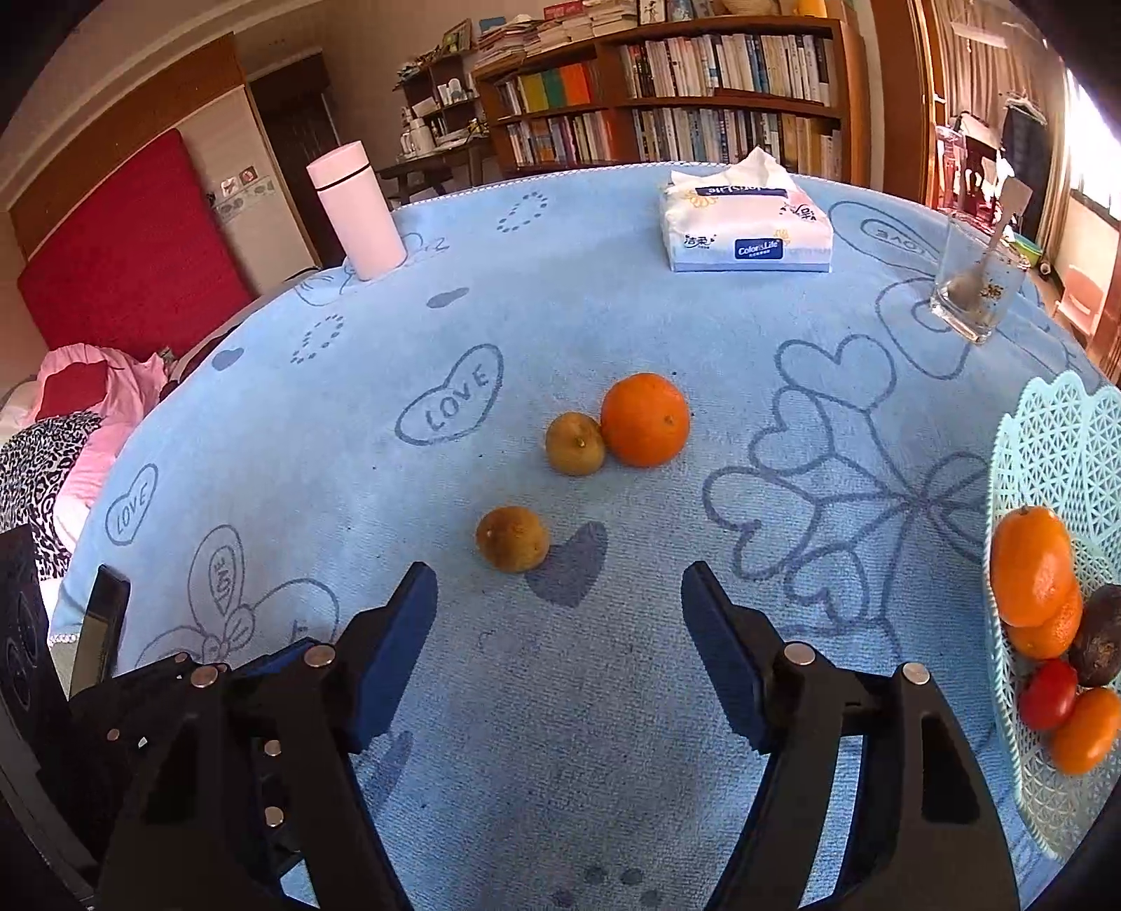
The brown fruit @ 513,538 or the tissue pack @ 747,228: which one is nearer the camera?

brown fruit

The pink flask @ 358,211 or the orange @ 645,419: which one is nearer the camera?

orange

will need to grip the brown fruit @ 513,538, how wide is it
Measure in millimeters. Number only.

29

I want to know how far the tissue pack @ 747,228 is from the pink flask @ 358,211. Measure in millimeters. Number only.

375

